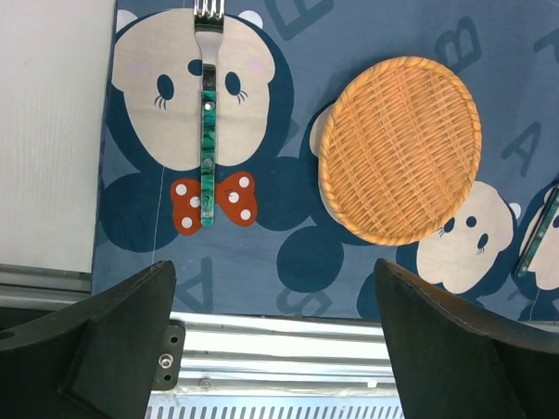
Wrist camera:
If I wanted my jaws lined up with the round wicker plate near [400, 150], how far would I slide sideways, in millimetres? Use signs: + is right.
=> +127
Left or right: where is the ribbed aluminium rail near [284, 337] relative to the jaws?
=> right
Estimate how far the green-handled fork near [207, 139] sits to the left or right of the gripper tips. [millimetres] Positive means right.
=> -56
What's the remaining forward stroke to the ribbed aluminium rail near [284, 337], in millimetres?
=> 72
How far is the green-handled fork near [207, 139] from me, looking through this camera, in millimetres?
=> 305
